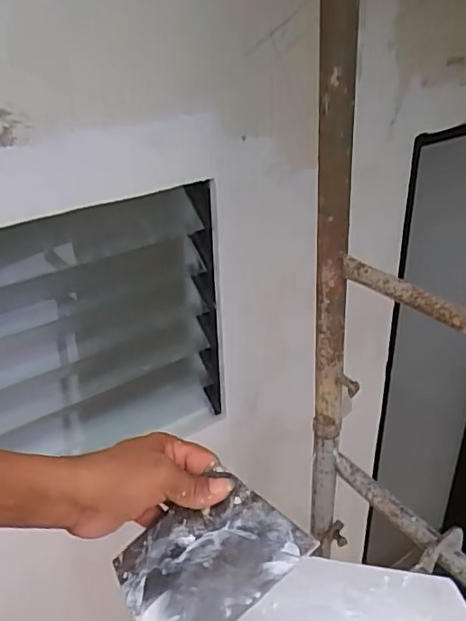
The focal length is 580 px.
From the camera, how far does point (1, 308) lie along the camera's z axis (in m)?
0.971

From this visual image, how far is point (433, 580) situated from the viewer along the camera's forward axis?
72.4 cm

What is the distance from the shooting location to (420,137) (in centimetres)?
154.8

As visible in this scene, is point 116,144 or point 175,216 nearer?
point 116,144

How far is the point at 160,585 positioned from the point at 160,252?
76.0 cm

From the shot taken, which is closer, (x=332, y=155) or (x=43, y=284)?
(x=332, y=155)

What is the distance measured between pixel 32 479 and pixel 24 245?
616mm

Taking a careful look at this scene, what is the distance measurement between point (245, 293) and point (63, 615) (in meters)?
0.902

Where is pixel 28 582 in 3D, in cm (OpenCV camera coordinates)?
(-49.6, 66.0, 135.1)

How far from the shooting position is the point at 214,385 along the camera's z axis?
1.346 meters

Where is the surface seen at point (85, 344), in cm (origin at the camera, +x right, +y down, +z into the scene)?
(-29.0, 6.7, 112.9)

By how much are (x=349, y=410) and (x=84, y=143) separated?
1249mm

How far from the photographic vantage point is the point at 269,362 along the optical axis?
144.5cm

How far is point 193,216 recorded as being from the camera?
1.100 meters

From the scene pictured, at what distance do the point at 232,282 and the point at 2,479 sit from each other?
39.38 inches

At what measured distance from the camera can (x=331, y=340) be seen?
0.843 m

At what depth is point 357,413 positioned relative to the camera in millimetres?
1882

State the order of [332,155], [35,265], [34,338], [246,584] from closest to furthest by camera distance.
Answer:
[246,584], [332,155], [35,265], [34,338]

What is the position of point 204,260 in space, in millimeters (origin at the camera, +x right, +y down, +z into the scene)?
(-57, -100, 1172)

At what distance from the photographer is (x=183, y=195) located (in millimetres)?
1065

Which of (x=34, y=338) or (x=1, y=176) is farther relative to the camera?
(x=34, y=338)

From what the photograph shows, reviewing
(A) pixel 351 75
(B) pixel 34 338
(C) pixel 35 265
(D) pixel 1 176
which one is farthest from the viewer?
(B) pixel 34 338

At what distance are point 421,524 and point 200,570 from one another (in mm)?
532
